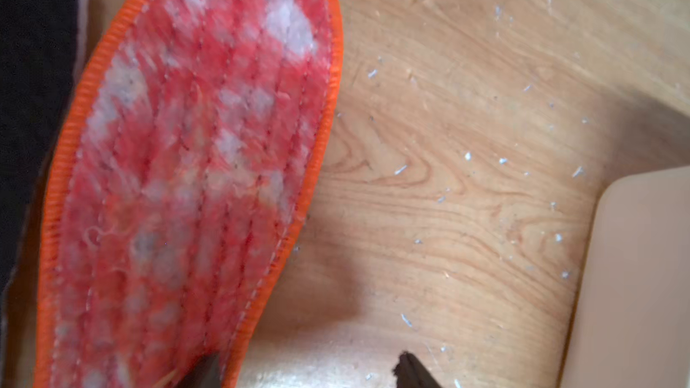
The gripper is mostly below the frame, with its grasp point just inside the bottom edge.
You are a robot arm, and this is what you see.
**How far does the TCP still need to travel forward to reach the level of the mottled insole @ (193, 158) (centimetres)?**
Looks like 2.6 cm.

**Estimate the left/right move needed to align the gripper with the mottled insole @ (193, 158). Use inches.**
About 1.4 in to the left, I think.

